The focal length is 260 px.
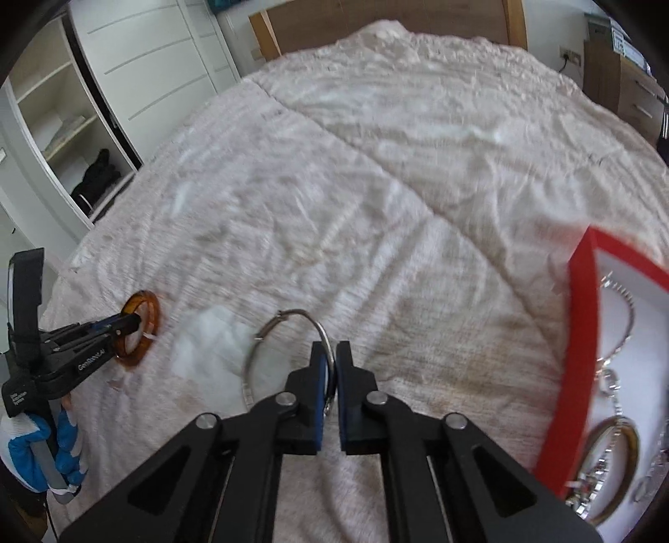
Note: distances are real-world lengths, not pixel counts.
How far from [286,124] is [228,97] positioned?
64.1cm

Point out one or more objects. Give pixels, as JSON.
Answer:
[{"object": "white wardrobe", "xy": [138, 62]}, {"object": "wooden headboard", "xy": [390, 8]}]

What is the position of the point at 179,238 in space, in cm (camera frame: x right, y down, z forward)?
(-16.8, -4.8, 24.6)

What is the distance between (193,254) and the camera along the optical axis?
219 millimetres

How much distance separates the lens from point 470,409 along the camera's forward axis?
9.8 centimetres

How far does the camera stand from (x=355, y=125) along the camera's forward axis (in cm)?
29.2

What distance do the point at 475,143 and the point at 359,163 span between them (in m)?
0.133

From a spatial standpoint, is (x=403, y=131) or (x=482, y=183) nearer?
(x=482, y=183)

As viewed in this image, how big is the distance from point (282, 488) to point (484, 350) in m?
0.125

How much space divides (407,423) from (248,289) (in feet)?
0.468

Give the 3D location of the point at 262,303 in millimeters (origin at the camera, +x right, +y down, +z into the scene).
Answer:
(-45, 14, 167)

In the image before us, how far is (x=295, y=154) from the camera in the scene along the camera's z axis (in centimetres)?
27.4

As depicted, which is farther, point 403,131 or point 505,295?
point 403,131

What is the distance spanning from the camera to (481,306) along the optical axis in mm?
123

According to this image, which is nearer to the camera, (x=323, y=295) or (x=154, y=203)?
(x=323, y=295)

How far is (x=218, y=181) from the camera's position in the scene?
29.1 cm

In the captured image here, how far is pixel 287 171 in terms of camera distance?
0.830 feet

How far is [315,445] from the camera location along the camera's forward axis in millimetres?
65
